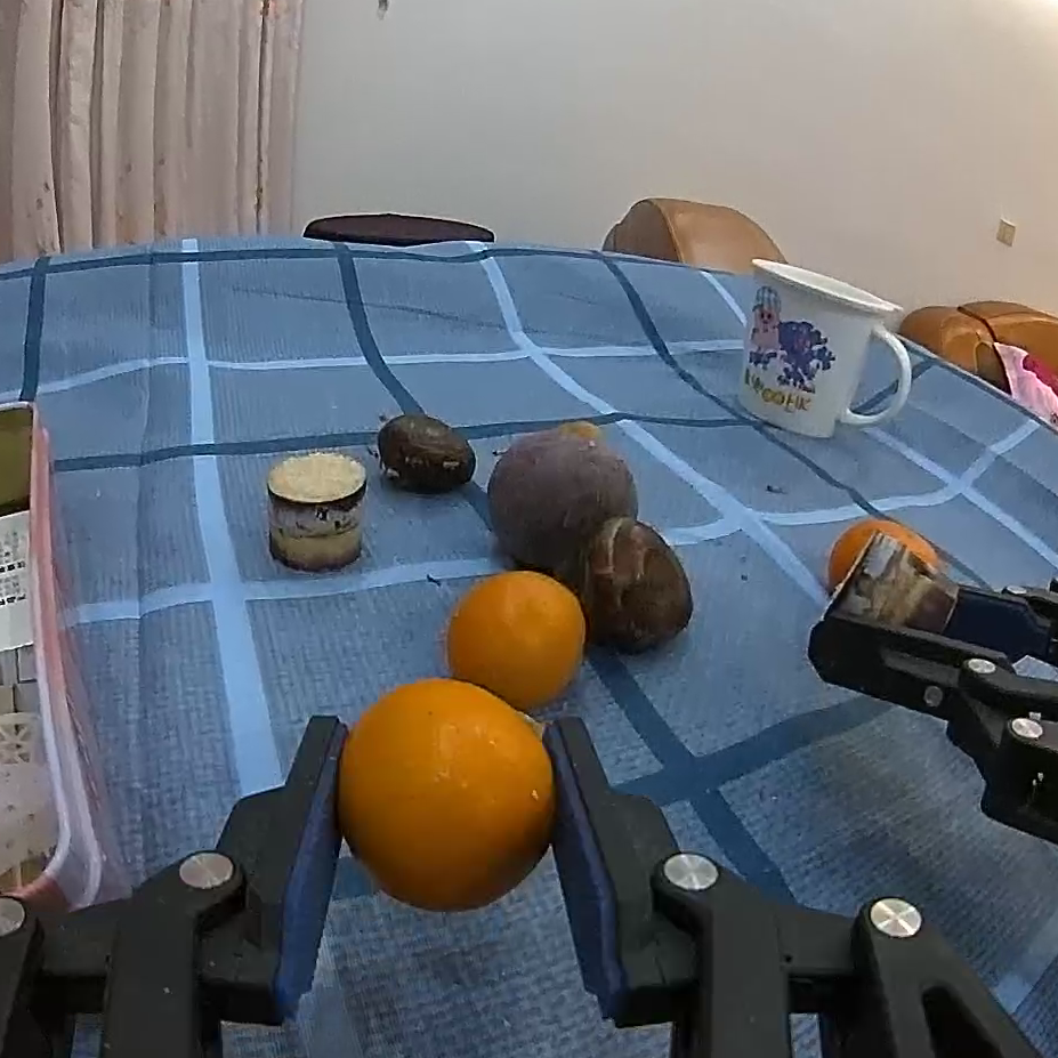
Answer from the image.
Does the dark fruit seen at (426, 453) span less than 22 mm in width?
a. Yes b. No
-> b
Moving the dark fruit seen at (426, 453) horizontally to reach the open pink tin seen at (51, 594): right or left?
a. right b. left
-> b
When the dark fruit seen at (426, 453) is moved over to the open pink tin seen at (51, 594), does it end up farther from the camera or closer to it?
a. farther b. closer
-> b
